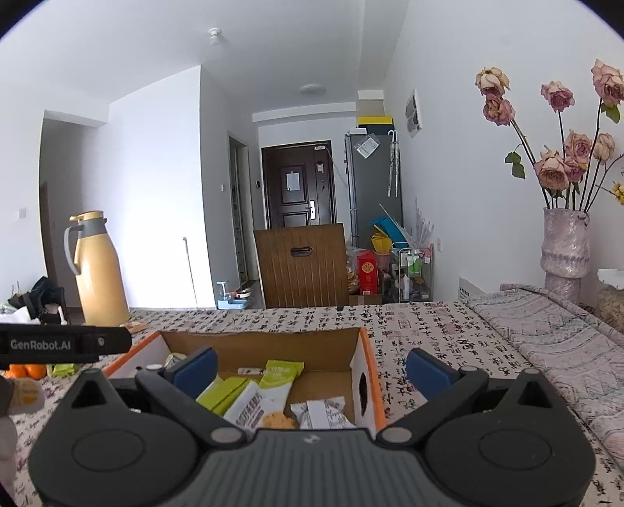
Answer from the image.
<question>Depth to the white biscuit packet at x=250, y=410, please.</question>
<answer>23.9 centimetres</answer>
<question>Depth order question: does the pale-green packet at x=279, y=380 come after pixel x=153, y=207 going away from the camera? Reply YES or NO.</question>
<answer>NO</answer>
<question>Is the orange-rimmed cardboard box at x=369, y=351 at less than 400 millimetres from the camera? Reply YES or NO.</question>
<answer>YES</answer>
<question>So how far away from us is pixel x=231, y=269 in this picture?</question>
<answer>339.0 centimetres</answer>
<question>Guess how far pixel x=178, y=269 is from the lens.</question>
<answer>281.5 centimetres</answer>
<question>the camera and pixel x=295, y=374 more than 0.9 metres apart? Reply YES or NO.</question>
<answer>NO</answer>
